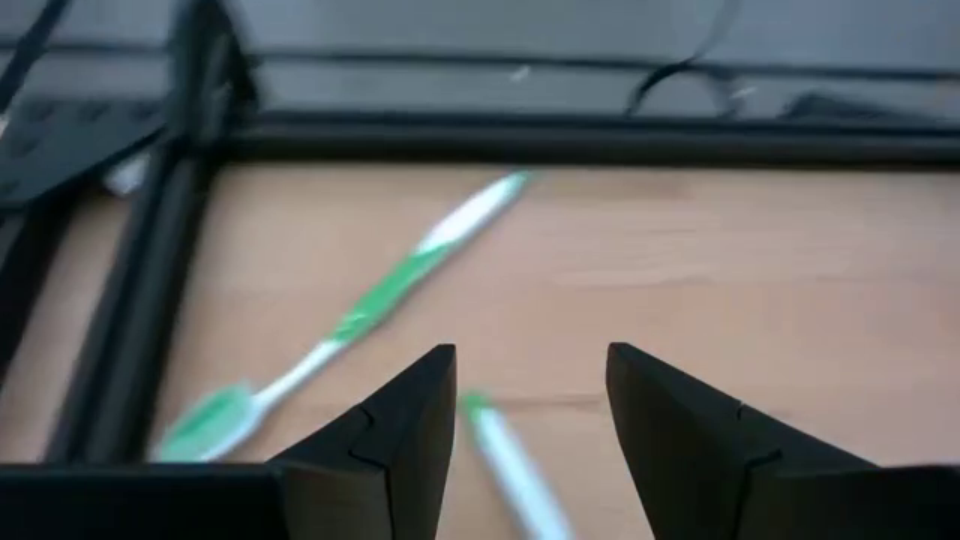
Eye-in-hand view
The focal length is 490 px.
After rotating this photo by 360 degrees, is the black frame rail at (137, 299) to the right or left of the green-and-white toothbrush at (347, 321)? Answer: Left
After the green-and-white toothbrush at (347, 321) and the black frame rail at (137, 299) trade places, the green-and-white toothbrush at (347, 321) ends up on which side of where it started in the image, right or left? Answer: Left
